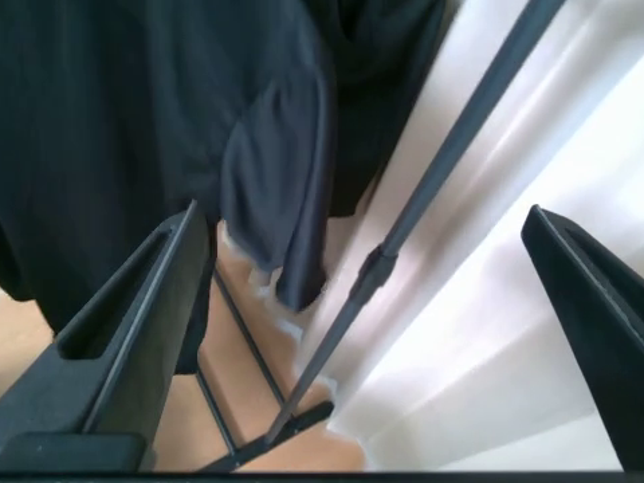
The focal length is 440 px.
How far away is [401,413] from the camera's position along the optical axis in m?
0.941

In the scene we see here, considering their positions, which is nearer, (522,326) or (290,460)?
(522,326)

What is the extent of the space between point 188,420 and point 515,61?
109.1 centimetres

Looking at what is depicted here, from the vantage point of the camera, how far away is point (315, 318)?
3.623ft

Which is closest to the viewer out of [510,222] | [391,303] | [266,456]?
[510,222]

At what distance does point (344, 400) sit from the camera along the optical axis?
1.079m

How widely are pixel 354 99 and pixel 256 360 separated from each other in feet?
2.728

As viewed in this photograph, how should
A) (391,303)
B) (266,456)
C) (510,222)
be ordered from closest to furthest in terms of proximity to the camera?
(510,222) → (391,303) → (266,456)

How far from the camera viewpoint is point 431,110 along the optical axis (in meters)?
0.544

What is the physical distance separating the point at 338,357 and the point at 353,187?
580 millimetres

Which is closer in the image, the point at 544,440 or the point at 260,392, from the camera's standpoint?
the point at 544,440

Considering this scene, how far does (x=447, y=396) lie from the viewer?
765 mm

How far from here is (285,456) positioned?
108.8cm

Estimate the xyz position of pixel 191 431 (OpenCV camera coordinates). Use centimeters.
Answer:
(-31.9, 46.3, 105.6)

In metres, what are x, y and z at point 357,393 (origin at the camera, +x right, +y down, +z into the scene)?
(0.081, 0.347, 0.983)

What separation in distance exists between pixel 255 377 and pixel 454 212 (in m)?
0.790

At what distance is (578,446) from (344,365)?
2.114 ft

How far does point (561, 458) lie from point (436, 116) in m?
0.469

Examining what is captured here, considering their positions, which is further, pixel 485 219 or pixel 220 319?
pixel 220 319

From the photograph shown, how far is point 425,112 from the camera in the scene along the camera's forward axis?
1.809 feet

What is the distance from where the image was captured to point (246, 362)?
1187mm

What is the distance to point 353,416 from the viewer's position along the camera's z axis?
3.523 feet

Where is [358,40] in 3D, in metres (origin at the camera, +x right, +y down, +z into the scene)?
(0.045, -0.247, 0.529)
